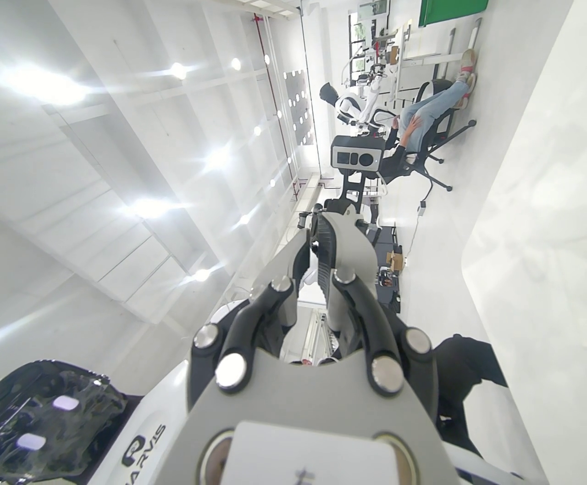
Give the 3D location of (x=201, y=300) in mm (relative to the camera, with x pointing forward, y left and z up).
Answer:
(3810, 2059, -1375)

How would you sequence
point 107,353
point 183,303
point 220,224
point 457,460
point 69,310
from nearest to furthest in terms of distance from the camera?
point 457,460 → point 69,310 → point 107,353 → point 183,303 → point 220,224

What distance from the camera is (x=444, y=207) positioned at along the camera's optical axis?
7.553ft

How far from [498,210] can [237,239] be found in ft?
15.147

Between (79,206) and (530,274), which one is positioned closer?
(530,274)

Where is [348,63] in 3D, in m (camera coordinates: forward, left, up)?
(4.867, -0.894, 3.886)

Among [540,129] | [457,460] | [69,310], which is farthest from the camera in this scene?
[69,310]

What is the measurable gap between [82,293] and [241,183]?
2960 millimetres

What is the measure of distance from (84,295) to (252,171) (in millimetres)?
3451

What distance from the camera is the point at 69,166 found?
2342 mm

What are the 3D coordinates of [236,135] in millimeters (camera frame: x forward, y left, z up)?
(4372, 1597, 1965)

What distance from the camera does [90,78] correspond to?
241.9cm

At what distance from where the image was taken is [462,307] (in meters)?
1.803

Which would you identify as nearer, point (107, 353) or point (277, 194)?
point (107, 353)

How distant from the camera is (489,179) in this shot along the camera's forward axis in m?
1.500

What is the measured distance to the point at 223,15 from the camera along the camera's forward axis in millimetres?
3989

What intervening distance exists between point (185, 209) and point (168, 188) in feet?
1.340

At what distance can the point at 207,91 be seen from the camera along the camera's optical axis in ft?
12.144

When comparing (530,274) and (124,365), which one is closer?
(530,274)

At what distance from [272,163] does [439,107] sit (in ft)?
14.196

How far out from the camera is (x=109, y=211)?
8.784ft

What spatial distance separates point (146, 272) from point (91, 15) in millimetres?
3229

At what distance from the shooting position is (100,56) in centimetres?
245.2
